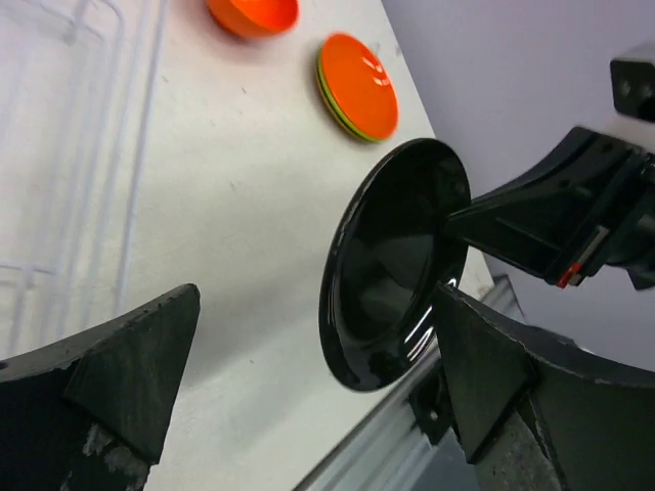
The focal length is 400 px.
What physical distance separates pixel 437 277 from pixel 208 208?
8.15 inches

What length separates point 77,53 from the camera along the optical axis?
30.8 cm

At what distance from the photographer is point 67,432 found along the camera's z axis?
78 mm

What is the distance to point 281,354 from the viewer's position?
14.45 inches

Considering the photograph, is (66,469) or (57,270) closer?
(66,469)

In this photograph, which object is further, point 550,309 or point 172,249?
point 550,309

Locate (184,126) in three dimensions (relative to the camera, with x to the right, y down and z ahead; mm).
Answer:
(-135, -111, 359)

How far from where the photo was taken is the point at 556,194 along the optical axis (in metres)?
0.251

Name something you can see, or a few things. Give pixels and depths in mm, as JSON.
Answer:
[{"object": "plate", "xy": [394, 261], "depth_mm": 244}]

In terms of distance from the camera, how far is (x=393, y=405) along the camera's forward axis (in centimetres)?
45.0

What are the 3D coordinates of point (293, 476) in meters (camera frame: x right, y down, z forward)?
(-0.035, 0.196, 0.341)

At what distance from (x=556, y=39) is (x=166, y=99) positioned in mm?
567

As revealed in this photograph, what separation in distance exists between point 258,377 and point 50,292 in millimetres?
170

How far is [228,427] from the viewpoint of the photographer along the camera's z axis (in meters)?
0.314

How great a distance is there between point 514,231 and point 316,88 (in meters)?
0.342

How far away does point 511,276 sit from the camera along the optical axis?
28.96 inches

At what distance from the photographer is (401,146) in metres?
0.196

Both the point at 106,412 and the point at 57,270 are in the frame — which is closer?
the point at 106,412
